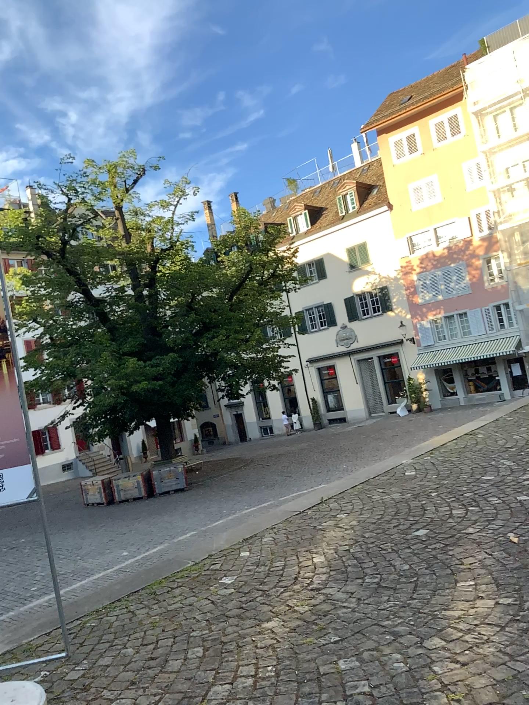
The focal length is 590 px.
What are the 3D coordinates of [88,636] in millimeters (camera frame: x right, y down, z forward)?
(-983, 1637, 3314)

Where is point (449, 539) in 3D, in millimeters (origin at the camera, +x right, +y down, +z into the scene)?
(1187, 1245, 3768)

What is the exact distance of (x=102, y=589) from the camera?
3680mm

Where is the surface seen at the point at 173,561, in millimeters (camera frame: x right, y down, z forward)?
(-648, 1571, 4270)

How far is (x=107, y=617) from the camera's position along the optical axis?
11.5 ft

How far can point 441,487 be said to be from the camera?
4.93 metres

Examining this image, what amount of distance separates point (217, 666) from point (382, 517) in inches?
82.9

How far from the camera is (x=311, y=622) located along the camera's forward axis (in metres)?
2.97

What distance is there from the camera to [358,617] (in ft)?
9.63

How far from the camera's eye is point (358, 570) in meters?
3.56

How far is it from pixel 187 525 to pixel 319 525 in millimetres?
1147

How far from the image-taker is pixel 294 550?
4129 mm

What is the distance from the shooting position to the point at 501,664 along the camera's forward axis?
235cm

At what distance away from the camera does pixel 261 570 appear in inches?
153
